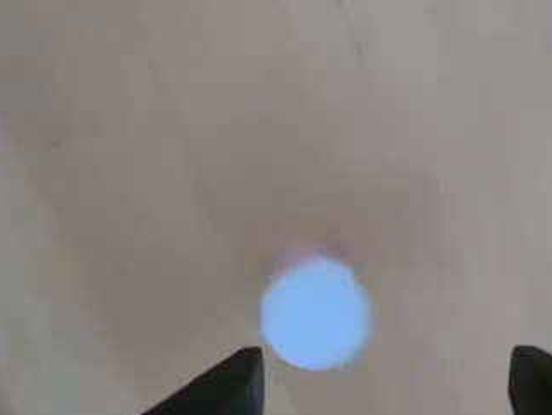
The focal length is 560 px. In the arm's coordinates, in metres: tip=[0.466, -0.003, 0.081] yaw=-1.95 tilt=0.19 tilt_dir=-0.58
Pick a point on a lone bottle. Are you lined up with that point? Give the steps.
Lone bottle: at (317, 315)
Spot straight below the gripper: (368, 336)
Gap right in the image ~ -0.013 m
Gap up in the image ~ 0.006 m
Image right, in the arm's axes = (cos(yaw), sin(yaw)) = (cos(-1.95), sin(-1.95)) = (-0.370, -0.929)
Image up, in the arm's axes = (-sin(yaw), cos(yaw)) = (0.929, -0.370)
Move = gap right * image right + gap up * image up = -0.013 * (-0.370, -0.929) + 0.006 * (0.929, -0.370) = (0.010, 0.010) m
New position = tip + move = (0.466, -0.003) + (0.010, 0.010) = (0.476, 0.007) m
Distance to move = sqrt(0.010**2 + 0.010**2) = 0.014 m
Lined up (within 0.02 m)? 0.014 < 0.02, so yes
